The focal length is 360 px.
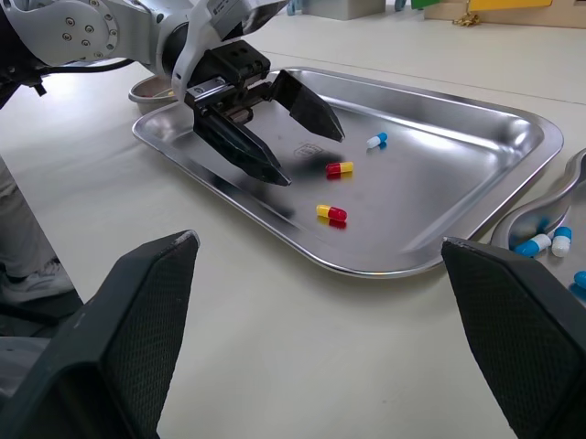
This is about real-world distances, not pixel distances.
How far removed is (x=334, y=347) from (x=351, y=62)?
431mm

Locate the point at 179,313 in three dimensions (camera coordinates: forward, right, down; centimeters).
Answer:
(8.4, -2.7, 2.2)

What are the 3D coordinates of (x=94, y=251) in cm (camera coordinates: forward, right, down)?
(23.0, -12.8, 2.0)

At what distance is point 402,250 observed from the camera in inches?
7.65

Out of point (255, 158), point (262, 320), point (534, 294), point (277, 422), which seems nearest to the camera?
point (534, 294)

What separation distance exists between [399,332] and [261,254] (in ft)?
0.287

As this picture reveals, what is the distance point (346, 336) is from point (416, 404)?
39mm

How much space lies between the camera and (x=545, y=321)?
6.2 centimetres

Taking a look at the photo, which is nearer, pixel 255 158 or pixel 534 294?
pixel 534 294

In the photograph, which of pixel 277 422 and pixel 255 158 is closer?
pixel 277 422

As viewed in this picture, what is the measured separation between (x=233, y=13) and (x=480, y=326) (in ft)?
0.727

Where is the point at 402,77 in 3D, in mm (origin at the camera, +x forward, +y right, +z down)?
(414, 127, -167)

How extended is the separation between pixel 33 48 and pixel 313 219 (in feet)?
0.793

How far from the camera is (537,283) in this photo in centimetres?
6.9

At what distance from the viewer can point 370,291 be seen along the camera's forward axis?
0.573 ft

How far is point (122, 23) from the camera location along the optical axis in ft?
0.877

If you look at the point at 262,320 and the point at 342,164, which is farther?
the point at 342,164

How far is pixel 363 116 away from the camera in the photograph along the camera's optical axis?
13.22 inches

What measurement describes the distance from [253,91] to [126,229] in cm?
13.7

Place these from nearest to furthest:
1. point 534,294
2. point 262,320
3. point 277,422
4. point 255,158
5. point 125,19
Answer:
point 534,294
point 277,422
point 262,320
point 255,158
point 125,19

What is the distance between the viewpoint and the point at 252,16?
225 mm

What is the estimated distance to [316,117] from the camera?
0.939 feet

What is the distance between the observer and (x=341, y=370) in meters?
0.146
